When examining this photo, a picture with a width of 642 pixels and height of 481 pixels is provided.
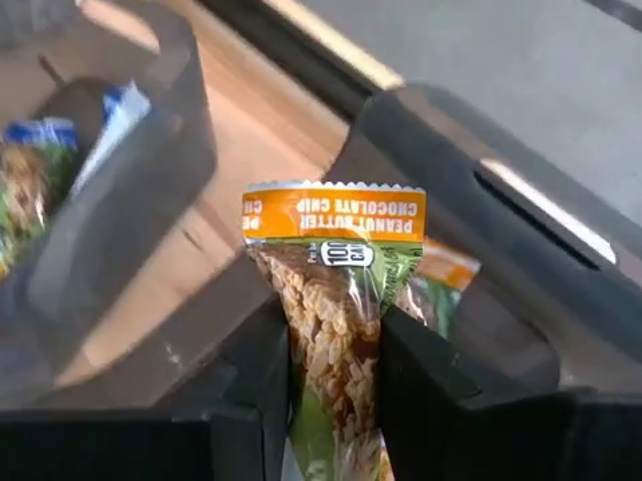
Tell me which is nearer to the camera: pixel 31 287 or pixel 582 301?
pixel 31 287

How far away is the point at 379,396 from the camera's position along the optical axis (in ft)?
0.294

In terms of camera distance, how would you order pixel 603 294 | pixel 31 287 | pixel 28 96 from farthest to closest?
pixel 28 96 → pixel 603 294 → pixel 31 287

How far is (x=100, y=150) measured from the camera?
20.4 centimetres

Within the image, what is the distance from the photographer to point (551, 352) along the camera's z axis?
0.678 feet

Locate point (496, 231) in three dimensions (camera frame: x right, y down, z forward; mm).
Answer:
(87, -4, 226)

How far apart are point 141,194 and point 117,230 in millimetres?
24

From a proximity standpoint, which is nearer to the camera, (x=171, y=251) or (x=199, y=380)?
(x=199, y=380)

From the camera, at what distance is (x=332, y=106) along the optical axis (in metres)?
0.254

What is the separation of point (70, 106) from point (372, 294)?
24.8 cm

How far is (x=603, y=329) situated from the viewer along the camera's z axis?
0.211 meters

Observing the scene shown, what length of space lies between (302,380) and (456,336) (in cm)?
13.9

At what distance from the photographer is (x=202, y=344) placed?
0.675ft

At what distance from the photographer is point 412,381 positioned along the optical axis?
73mm

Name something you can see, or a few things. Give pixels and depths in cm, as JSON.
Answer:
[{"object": "granola bar", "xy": [335, 336], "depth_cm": 8.8}]

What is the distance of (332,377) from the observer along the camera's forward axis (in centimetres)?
8.7

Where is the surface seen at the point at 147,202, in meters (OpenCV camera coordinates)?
(-0.095, -0.021, 0.230)
